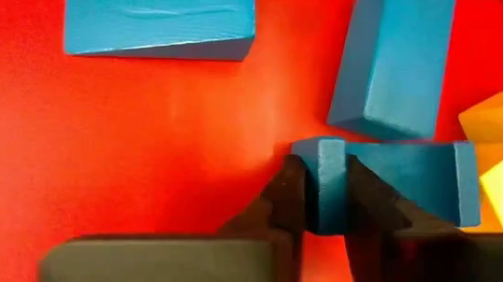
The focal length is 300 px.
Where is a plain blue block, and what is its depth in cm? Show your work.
Pixel: (164, 7)
Opposite edges: (66, 4), (253, 4)
Size in the image = 253 - 66 = 187 px
Actual size ≈ 6.3 cm
Depth = focal length · actual size / size in the image = 300 · 6.3 / 187 = 10.1 cm
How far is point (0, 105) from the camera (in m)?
0.094
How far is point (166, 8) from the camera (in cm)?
9.9
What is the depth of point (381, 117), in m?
0.099
